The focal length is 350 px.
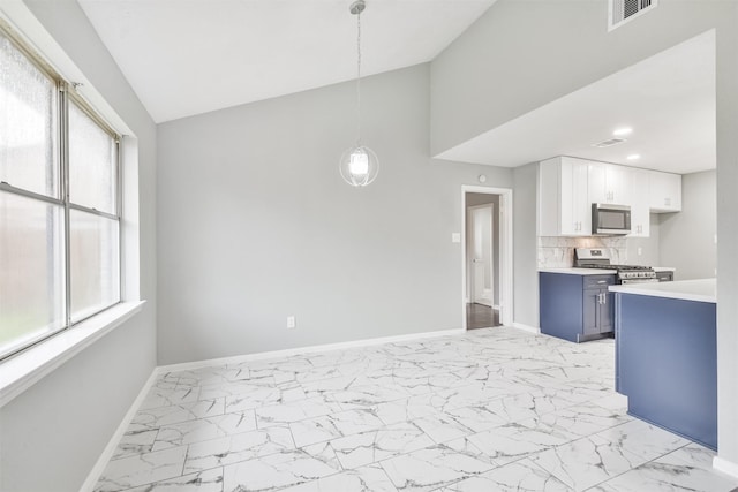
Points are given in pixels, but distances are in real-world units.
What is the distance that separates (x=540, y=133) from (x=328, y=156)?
2245mm

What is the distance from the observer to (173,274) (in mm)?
3396

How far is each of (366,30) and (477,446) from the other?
3.25 meters

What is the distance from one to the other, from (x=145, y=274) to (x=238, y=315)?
0.98m

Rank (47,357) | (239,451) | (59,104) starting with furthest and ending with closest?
(239,451) > (59,104) > (47,357)

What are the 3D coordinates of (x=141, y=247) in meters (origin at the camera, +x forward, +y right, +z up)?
(2.80, -1.83, -0.01)

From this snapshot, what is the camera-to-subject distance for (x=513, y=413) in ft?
8.29

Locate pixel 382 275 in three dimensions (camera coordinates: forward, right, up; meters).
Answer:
(4.29, 0.16, -0.37)

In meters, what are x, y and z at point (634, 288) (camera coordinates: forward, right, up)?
(2.52, 1.92, -0.31)

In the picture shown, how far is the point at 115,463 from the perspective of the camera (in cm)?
197

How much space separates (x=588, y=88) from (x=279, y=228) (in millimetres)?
2991

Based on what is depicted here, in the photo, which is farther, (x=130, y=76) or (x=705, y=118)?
(x=705, y=118)

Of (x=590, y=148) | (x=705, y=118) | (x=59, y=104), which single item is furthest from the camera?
(x=590, y=148)

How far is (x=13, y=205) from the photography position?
1.36 metres

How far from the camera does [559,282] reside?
14.7 ft

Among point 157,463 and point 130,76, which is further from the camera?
point 130,76

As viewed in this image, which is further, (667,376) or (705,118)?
(705,118)

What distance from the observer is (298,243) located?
3846mm

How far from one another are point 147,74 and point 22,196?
1409mm

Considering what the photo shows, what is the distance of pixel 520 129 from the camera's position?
11.2 feet

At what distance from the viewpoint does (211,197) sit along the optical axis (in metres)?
3.50

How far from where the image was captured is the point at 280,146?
12.3 feet

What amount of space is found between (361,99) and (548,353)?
11.9 feet
